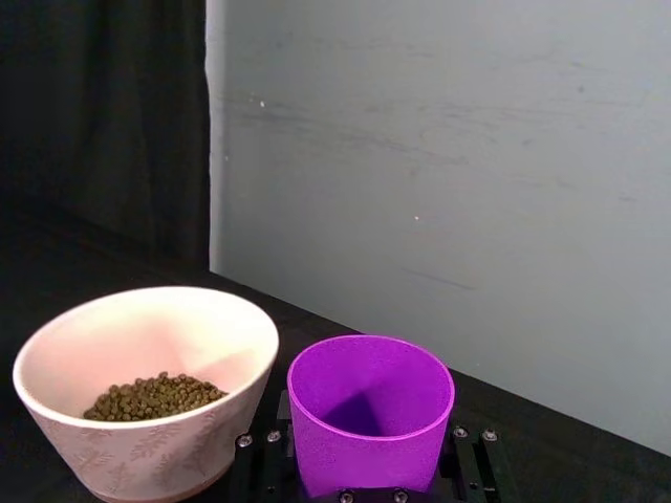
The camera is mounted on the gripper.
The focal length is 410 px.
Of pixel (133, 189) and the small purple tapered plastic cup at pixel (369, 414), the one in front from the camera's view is the small purple tapered plastic cup at pixel (369, 414).
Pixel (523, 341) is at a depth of 637 millimeters.
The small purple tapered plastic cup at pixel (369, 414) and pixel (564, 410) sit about 618 millimeters from each other.
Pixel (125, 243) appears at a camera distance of 551 millimeters.
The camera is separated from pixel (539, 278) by 598 millimeters.
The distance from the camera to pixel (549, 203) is 563 millimeters.
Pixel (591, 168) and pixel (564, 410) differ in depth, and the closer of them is pixel (591, 168).
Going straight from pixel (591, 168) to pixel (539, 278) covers 166 millimeters.
